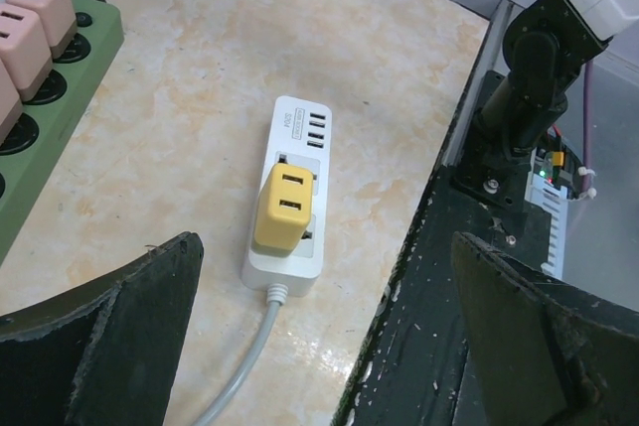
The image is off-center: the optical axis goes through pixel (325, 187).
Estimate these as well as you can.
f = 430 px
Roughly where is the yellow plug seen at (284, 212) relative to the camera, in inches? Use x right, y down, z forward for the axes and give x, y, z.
(-0.9, 0.5, 9.4)
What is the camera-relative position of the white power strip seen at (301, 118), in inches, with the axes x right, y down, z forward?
(-0.7, -2.2, 13.6)
